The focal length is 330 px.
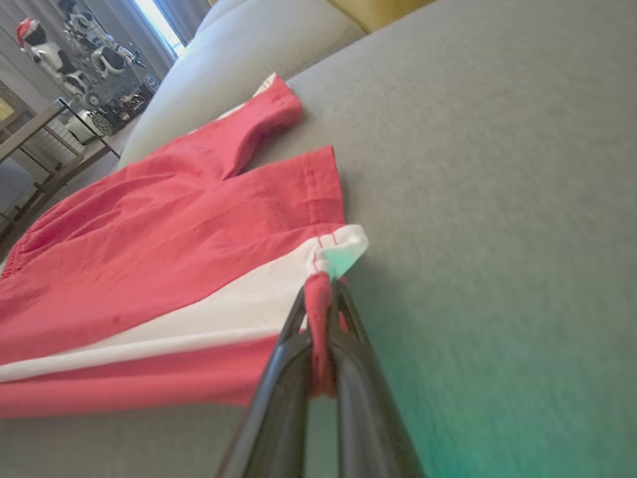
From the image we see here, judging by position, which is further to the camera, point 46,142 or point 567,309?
point 46,142

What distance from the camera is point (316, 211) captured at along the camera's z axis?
166mm

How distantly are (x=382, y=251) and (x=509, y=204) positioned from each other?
0.185 ft

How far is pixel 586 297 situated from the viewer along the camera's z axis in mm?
105

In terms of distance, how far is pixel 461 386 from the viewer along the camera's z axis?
10.6 centimetres

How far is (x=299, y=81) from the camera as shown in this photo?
34.4cm

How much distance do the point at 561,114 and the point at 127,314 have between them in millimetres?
227

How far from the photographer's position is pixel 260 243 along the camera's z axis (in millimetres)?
150

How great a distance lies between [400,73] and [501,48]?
67 mm

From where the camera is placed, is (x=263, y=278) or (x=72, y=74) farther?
(x=72, y=74)

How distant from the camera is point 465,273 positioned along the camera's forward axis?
0.128 metres

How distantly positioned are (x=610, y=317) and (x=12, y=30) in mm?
4506

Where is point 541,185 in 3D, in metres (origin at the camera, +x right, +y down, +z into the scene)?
(0.093, -0.022, 0.137)

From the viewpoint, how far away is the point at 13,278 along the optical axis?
0.222 m

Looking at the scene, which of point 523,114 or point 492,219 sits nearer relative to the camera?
point 492,219

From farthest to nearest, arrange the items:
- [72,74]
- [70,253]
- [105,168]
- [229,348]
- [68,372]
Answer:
[72,74]
[105,168]
[70,253]
[68,372]
[229,348]

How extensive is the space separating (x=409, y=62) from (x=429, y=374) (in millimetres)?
231

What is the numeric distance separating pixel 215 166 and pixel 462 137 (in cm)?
16.2

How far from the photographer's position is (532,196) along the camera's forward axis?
0.136 meters

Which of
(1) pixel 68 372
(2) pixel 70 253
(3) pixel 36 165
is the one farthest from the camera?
(3) pixel 36 165

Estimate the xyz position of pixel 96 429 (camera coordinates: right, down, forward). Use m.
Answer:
(-0.120, 0.102, 0.165)

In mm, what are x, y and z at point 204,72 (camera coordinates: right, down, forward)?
(-245, -358, 728)

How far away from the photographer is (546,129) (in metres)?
0.154
